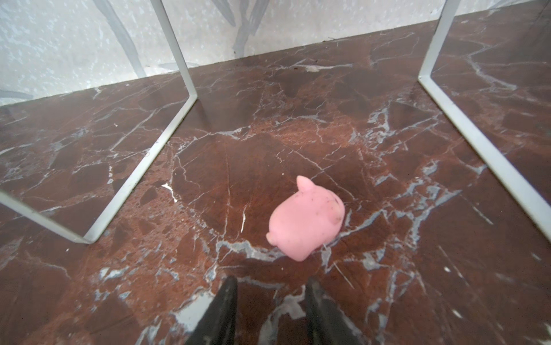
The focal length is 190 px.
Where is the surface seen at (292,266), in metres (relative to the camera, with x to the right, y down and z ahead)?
(0.014, 0.050, 0.111)

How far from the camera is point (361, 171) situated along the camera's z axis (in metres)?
0.148

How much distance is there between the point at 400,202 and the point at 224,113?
0.640ft

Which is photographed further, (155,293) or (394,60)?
(394,60)

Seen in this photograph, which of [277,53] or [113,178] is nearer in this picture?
[113,178]

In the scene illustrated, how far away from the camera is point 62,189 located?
18.6 cm

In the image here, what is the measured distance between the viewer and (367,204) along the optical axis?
0.129m

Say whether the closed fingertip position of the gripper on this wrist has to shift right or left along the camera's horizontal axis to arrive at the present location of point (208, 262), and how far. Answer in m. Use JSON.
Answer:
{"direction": "left", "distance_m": 0.036}

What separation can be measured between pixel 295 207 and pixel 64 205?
0.674 ft

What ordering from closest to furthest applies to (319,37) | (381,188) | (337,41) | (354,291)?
(354,291)
(381,188)
(337,41)
(319,37)

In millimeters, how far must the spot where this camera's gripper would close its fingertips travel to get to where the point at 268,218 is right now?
44

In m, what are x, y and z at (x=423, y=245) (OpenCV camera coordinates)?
(0.086, 0.037, 0.108)

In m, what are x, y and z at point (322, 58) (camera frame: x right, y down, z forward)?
(0.083, -0.167, 0.301)

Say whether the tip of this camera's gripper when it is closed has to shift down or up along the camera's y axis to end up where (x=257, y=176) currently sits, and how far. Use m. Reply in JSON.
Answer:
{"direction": "up", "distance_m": 0.048}

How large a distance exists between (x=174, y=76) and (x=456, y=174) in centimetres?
39.8

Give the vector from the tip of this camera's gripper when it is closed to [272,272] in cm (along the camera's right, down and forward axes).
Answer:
(0.3, 0.2, 1.6)

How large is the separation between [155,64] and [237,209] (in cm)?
39.5

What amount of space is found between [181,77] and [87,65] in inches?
8.47

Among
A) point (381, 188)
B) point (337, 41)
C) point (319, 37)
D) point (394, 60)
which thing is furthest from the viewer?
point (319, 37)

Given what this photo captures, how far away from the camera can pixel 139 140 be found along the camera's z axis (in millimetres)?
223

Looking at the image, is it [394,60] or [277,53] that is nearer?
[394,60]

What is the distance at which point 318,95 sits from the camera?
0.230 metres

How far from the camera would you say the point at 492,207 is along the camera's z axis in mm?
116

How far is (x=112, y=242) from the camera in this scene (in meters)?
0.139

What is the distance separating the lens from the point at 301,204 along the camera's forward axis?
107 millimetres

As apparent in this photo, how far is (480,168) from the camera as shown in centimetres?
13.4

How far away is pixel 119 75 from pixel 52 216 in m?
0.348
